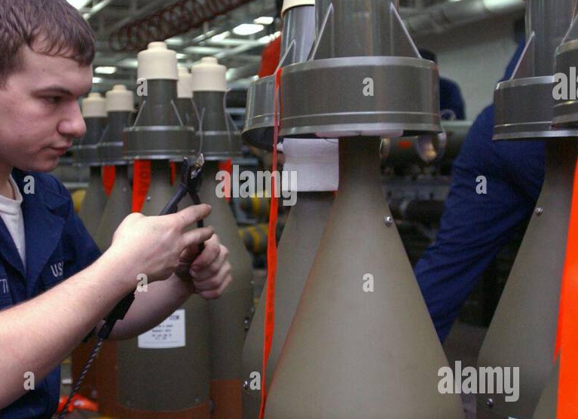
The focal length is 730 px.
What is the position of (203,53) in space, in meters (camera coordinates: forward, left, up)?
(8.28, 0.98, 1.77)

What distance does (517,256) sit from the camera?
1.02m

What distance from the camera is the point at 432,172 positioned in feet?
14.3

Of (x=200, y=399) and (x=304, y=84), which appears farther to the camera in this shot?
(x=200, y=399)

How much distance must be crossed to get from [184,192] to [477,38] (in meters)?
7.44

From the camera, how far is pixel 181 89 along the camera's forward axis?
1.96m

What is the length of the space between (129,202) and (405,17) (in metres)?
4.82

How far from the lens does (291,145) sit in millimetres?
1055

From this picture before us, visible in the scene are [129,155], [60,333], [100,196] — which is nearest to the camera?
[60,333]

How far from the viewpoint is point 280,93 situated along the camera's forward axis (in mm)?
877

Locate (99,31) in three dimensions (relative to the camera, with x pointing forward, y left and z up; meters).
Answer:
(7.11, 1.86, 1.75)

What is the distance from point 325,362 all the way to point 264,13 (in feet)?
18.9

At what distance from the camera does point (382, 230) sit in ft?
2.77

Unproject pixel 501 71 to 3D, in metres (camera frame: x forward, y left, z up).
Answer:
(7.29, -2.09, 1.35)

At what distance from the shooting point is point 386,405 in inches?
29.9

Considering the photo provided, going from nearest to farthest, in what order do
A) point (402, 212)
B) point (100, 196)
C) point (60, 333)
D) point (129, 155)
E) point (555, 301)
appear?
point (60, 333)
point (555, 301)
point (129, 155)
point (100, 196)
point (402, 212)

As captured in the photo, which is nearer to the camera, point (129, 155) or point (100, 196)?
point (129, 155)

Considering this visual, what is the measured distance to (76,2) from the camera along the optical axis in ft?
20.6

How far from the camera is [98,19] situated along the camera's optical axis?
22.8 feet

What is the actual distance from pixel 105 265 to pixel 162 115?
3.05ft

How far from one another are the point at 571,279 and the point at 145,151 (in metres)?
1.20

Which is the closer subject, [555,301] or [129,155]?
[555,301]

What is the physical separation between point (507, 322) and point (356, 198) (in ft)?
1.05
